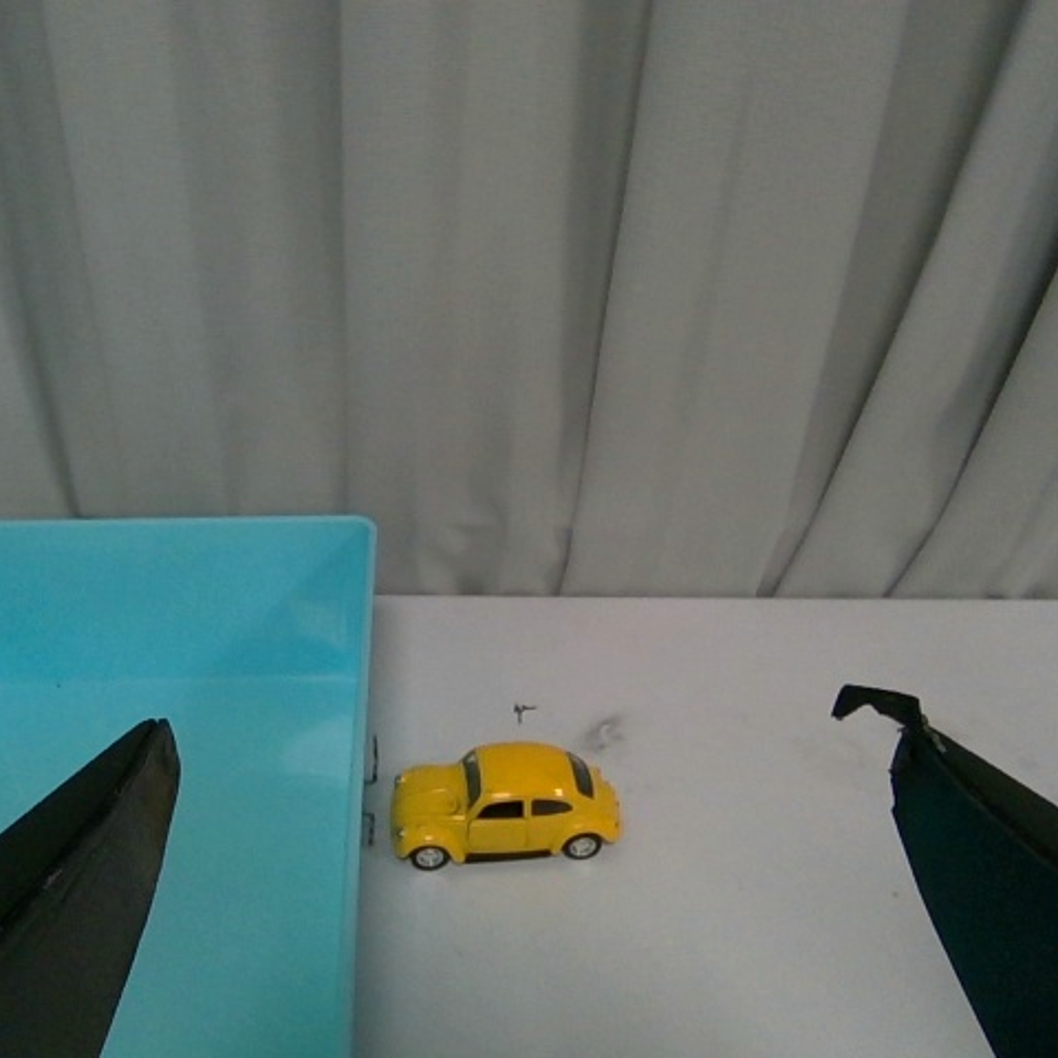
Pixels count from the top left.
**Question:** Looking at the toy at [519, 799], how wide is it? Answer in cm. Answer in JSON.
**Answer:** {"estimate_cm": 4.9}

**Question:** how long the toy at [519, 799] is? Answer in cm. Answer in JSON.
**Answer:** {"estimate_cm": 10.0}

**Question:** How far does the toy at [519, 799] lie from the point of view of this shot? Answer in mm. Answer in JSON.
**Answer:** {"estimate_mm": 385}

